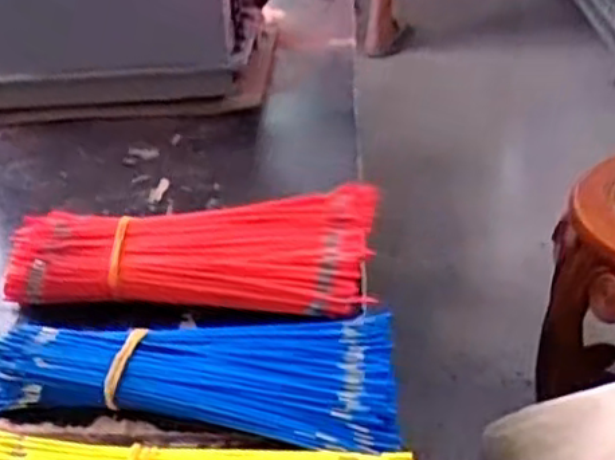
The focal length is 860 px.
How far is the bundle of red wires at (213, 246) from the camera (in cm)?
59.7
